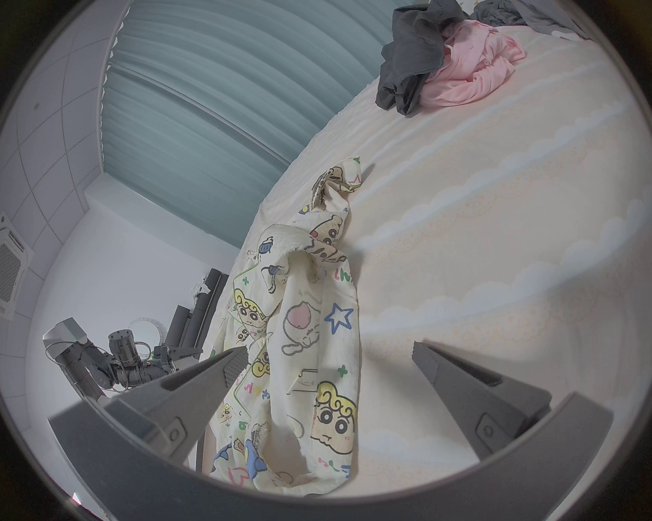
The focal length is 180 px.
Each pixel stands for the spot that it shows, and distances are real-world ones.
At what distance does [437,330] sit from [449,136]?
18.0 centimetres

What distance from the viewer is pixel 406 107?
195 mm

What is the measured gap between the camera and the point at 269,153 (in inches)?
52.97

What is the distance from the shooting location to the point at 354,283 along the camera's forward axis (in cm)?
15.3

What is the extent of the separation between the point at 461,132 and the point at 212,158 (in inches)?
76.78

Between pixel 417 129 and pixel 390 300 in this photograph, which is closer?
pixel 390 300

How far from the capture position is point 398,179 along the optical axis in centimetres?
16.6

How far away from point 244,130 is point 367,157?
1.500 metres

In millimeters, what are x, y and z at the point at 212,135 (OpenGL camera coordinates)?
(-1008, 1113, -1178)

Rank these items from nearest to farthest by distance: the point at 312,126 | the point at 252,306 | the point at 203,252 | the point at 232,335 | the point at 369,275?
the point at 369,275 < the point at 252,306 < the point at 232,335 < the point at 312,126 < the point at 203,252

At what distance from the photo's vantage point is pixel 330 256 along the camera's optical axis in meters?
0.150

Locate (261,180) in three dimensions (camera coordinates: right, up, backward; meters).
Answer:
(-0.632, 0.789, -1.582)

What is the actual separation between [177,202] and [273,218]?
2.248m

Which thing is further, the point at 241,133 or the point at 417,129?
the point at 241,133

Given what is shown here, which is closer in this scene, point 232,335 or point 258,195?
point 232,335

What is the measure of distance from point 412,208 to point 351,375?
0.456ft

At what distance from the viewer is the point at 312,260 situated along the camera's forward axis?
0.519ft

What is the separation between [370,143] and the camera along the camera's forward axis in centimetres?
26.5

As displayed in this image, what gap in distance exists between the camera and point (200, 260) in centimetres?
212.1

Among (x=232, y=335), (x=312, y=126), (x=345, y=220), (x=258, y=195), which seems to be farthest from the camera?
(x=258, y=195)

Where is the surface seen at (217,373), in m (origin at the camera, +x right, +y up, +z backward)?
(-0.047, -0.049, -0.061)

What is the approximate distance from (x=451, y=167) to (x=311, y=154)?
2.265ft

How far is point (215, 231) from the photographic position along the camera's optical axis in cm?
225.0
